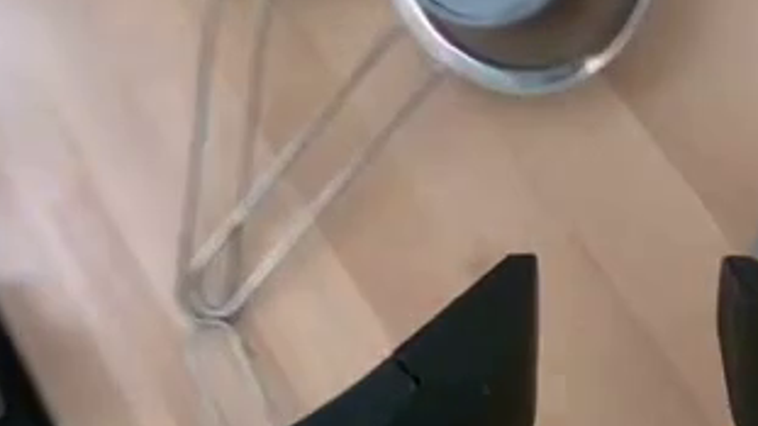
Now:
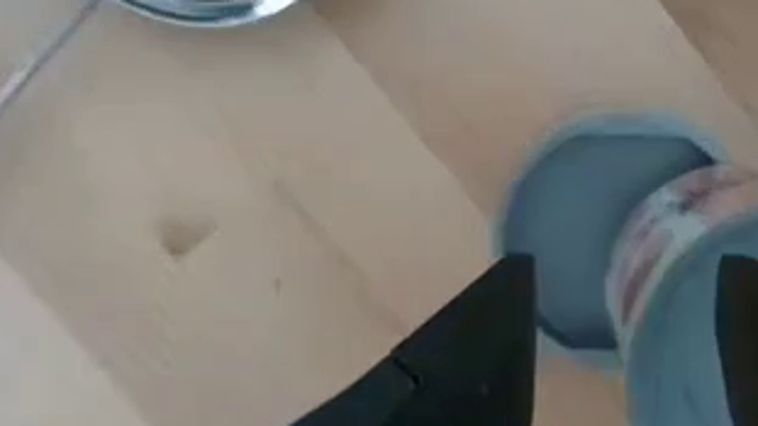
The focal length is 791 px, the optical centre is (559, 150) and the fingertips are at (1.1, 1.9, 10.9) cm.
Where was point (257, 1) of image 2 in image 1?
[561, 72]
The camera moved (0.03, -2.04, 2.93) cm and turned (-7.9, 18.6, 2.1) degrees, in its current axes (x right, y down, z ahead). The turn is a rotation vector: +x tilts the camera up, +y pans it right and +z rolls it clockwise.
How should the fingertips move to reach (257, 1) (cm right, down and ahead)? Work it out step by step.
Same point in image 1: (561, 72)
Lens distortion: small
With the camera's turn undone = (561, 72) rotated by (7.9, -18.6, -2.1) degrees = (286, -44)
Shift in y = -44 - 1 = -45 px
Pixels from centre = -44 - 150 = -194 px
Depth = (focal length × move down - pixels from centre × move ahead) / shift = (791 × (-2.04) - (-194) × 2.93) / (-45) = (-1613.64 - (-568.42)) / (-45) = -1045.22 / (-45) = 23.2 cm
Right of the camera = (x - centre x) × depth / focal length = (257 - 559) × 23.2 / 791 = -8.9 cm
Down from the camera = (y - centre y) × depth / focal length = (1 - 150) × 23.2 / 791 = -4.4 cm
From the fingertips = (right, down, depth) - fingertips = (-8.9, -4.4, 23.2) - (1.1, 1.9, 10.9) = (-10.0, -6.3, 12.3) cm
Is that point where the fingertips would close? no
